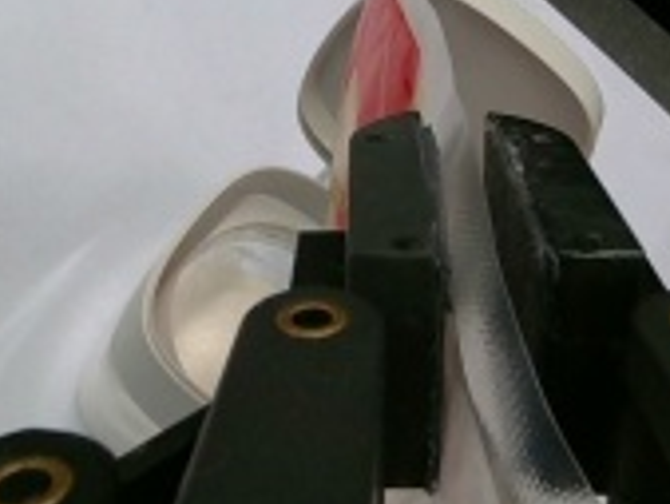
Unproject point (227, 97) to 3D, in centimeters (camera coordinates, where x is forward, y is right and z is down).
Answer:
(37.2, -4.6, -6.8)

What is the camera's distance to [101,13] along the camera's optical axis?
0.362 m

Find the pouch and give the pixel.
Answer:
(390, 37)

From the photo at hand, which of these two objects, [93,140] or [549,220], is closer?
[549,220]

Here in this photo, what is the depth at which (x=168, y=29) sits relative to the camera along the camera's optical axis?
373 mm

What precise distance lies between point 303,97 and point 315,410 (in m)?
0.189

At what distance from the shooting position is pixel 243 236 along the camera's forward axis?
0.263 metres

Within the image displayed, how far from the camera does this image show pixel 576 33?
477 mm

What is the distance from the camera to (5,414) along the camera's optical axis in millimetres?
295

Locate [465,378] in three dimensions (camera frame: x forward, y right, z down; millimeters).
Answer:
(85, 13, 12)

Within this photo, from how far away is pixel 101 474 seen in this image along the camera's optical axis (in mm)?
63

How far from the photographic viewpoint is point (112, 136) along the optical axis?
34.5cm

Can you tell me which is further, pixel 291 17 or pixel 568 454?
pixel 291 17

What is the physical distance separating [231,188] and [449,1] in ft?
0.270

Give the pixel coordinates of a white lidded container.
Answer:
[212,295]

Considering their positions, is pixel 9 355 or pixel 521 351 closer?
pixel 521 351

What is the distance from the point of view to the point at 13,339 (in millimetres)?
304
